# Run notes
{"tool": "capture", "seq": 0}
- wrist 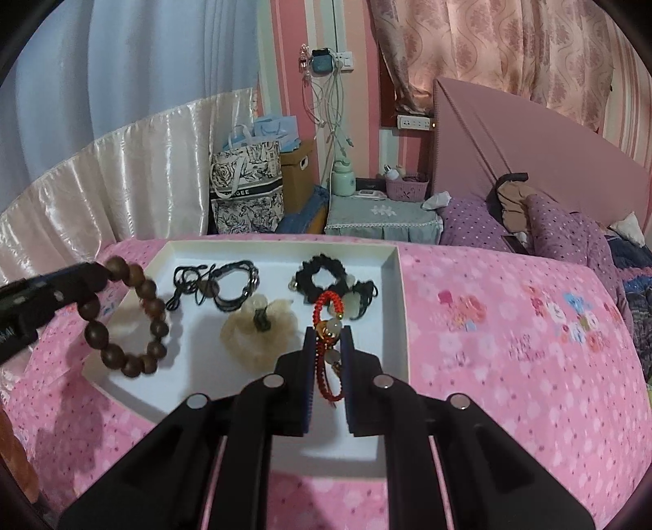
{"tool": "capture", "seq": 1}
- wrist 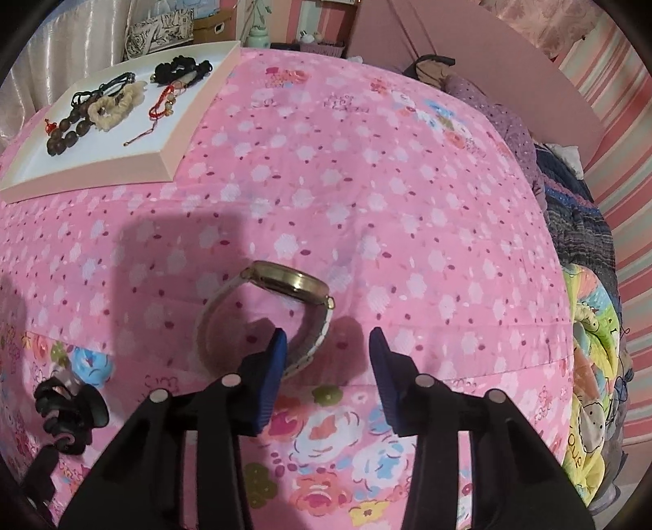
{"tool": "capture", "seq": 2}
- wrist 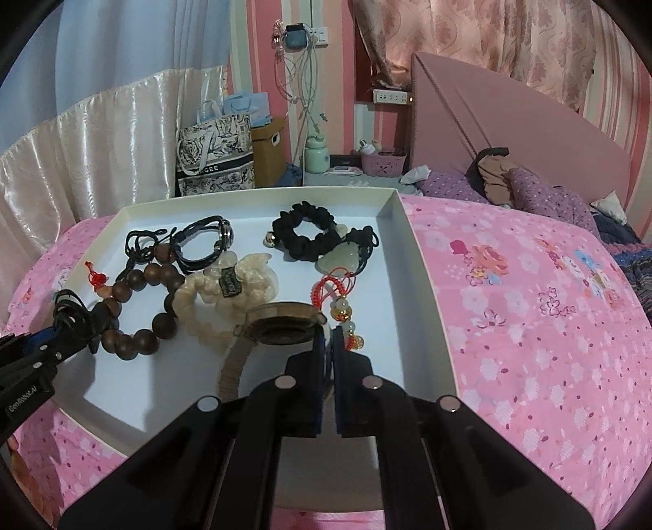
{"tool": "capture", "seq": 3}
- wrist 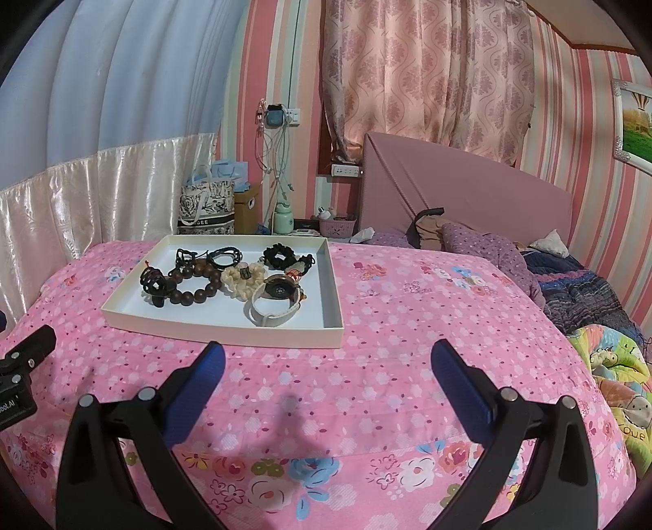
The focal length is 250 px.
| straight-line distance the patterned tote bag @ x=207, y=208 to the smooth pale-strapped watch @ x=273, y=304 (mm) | 732 |
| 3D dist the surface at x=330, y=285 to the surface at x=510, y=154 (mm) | 1732 |
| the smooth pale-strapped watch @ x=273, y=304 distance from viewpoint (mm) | 350 |
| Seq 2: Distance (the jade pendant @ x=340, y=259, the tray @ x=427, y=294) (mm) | 76 |
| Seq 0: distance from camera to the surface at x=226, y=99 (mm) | 772 |
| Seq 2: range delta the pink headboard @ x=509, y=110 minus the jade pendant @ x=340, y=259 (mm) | 547 |
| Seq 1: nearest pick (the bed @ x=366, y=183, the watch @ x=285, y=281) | watch |
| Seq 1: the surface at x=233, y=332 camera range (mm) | 134 |
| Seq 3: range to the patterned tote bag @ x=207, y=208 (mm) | 895 |
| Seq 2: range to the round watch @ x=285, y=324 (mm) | 122 |
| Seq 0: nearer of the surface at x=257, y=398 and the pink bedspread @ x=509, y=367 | surface at x=257, y=398 |
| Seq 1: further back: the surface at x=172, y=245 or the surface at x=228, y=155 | surface at x=228, y=155 |
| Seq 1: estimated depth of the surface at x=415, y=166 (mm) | 199 |
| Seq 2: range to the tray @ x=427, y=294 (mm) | 146 |
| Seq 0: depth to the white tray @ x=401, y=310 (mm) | 225 |
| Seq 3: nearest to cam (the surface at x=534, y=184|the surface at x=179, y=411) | surface at x=179, y=411 |
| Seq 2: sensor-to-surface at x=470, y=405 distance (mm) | 119 |
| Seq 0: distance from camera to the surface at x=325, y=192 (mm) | 1204 |
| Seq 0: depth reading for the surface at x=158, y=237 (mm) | 624 |
